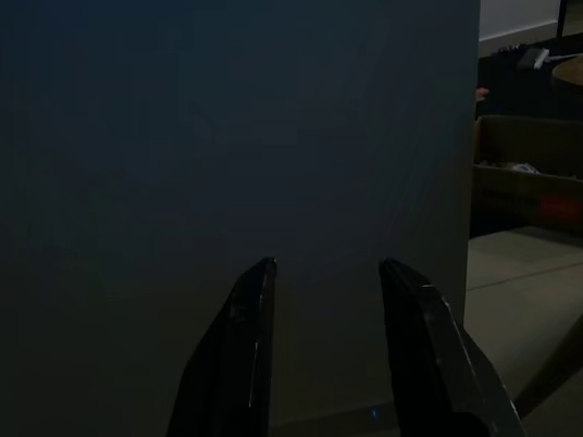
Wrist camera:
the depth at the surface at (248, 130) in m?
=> 0.481 metres.
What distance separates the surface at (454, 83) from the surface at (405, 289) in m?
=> 0.436 metres.
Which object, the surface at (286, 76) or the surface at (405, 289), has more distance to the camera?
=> The surface at (286, 76).
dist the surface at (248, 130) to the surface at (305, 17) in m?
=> 0.130 metres.
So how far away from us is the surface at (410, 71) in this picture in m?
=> 0.455 metres.
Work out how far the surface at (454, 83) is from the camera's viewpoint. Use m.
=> 0.467 metres.
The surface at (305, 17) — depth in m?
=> 0.415 metres.
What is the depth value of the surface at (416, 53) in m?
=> 0.445 metres.
